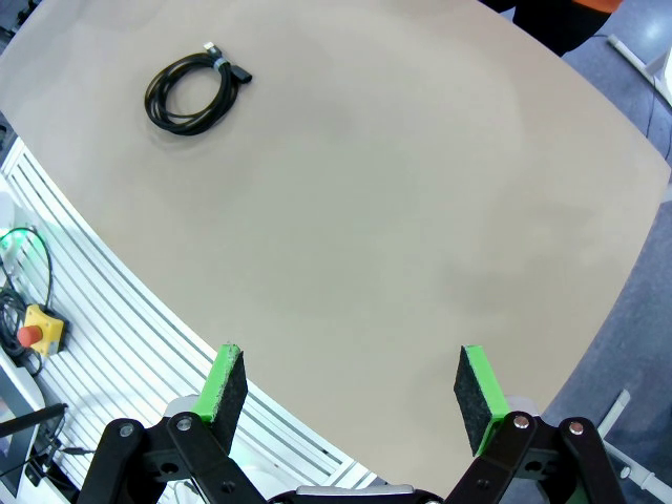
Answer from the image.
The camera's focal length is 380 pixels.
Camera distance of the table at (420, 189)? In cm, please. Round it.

Roughly 43 centimetres from the viewpoint.

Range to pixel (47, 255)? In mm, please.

Maybe 616 millimetres.

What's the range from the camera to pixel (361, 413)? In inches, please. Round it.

16 inches, roughly.

